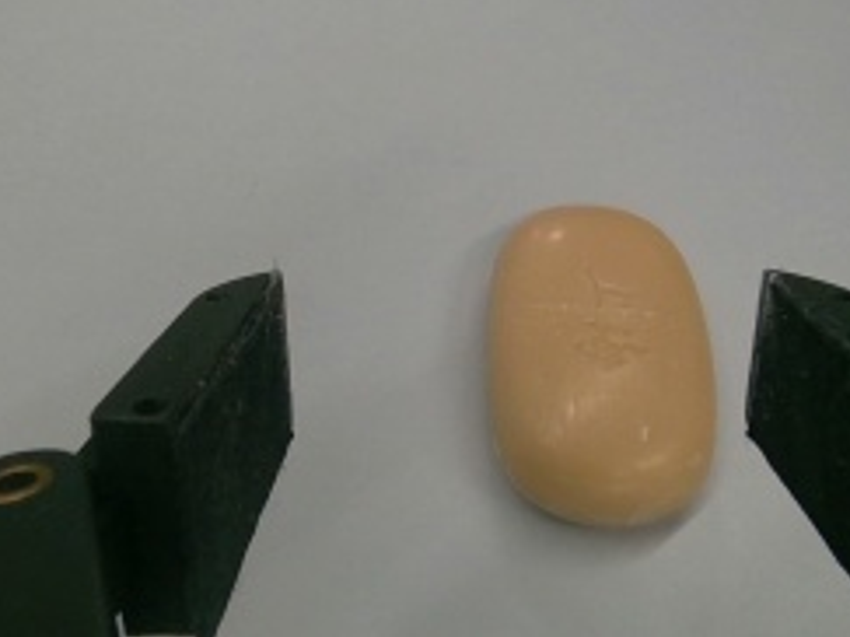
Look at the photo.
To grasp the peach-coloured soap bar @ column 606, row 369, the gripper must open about 6 cm.
